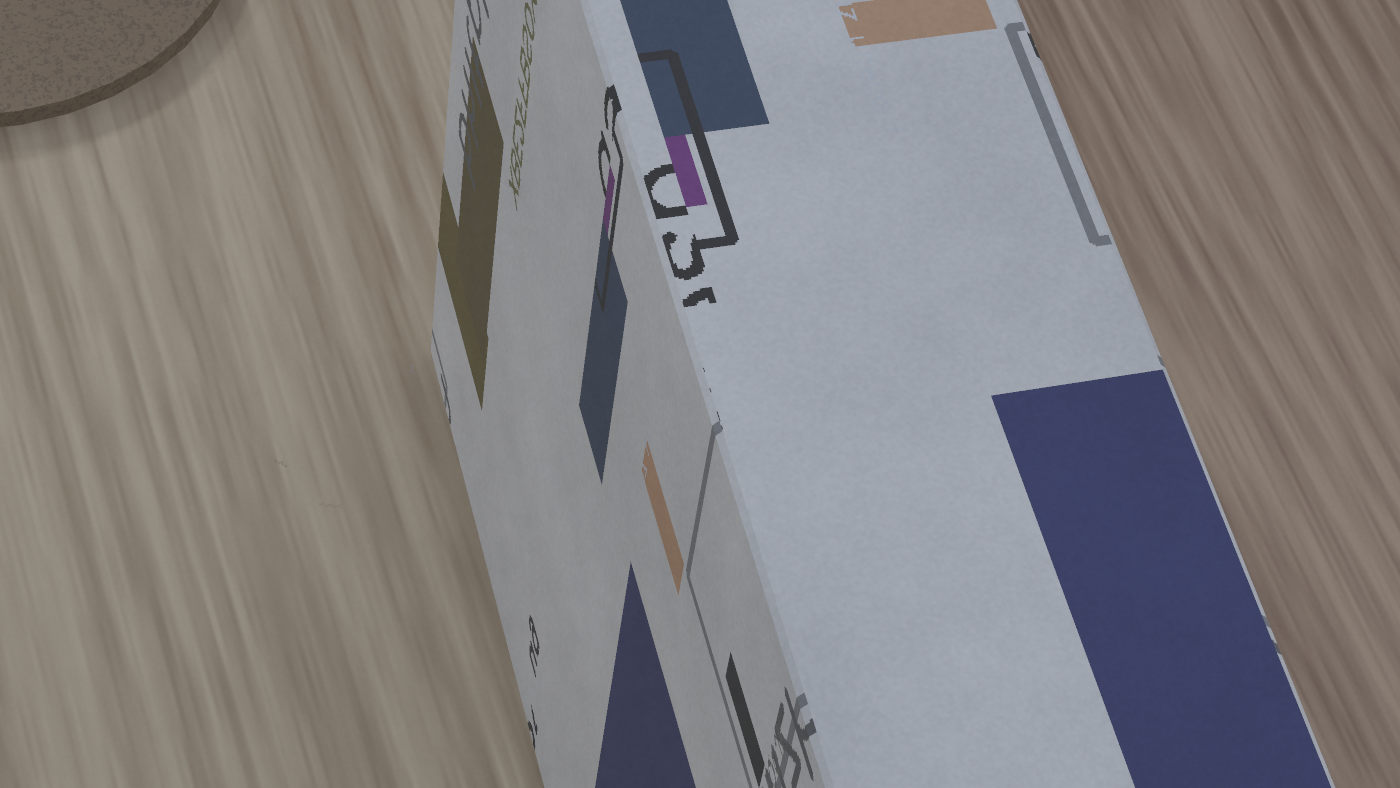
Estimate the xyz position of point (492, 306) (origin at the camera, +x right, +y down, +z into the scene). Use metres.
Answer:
(-0.033, -0.014, 0.553)

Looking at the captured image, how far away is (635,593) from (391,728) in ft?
0.36

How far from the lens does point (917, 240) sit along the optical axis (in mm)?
438

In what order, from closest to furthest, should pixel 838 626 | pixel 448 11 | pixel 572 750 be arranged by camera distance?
pixel 838 626 → pixel 572 750 → pixel 448 11

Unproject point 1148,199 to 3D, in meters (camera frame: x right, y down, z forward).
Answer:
(0.204, -0.088, 1.597)

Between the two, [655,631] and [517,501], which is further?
[517,501]

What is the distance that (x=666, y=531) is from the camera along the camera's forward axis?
17.81 inches

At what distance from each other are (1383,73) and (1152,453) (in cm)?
127.4

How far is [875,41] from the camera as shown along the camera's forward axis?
1.499ft

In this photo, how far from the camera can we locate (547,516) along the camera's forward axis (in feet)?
1.75

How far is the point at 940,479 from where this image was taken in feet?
1.37

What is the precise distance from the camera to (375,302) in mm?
626

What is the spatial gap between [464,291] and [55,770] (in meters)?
0.10

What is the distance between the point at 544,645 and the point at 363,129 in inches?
5.38

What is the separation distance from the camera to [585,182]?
18.51 inches

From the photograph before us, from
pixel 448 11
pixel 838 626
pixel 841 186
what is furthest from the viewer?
pixel 448 11

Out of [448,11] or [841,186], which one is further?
[448,11]

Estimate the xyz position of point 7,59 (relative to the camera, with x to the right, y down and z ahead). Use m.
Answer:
(-0.127, -0.061, 0.645)

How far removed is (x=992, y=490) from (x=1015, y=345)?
0.02 m

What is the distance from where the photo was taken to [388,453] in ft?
1.99

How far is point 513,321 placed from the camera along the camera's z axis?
1.761 ft

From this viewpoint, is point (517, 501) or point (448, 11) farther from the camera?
point (448, 11)

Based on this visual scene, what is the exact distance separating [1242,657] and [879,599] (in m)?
0.04
